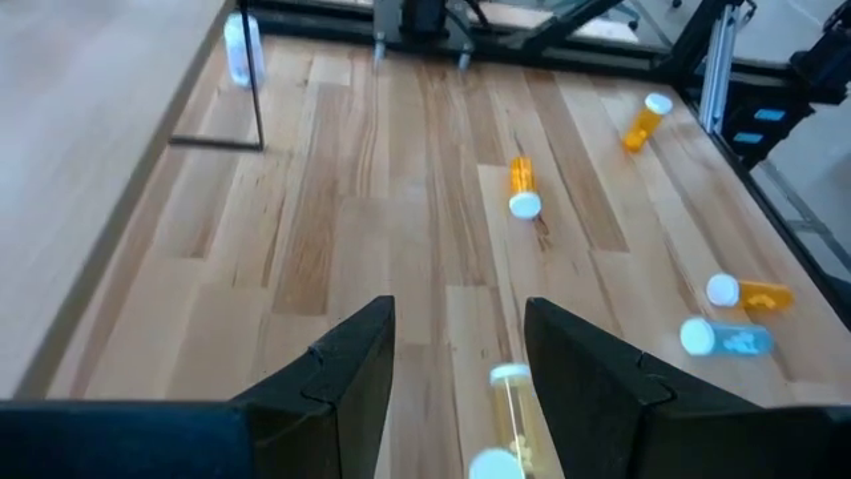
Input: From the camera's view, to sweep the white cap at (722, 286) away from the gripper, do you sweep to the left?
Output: No
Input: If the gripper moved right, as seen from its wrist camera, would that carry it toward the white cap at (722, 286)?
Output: Yes
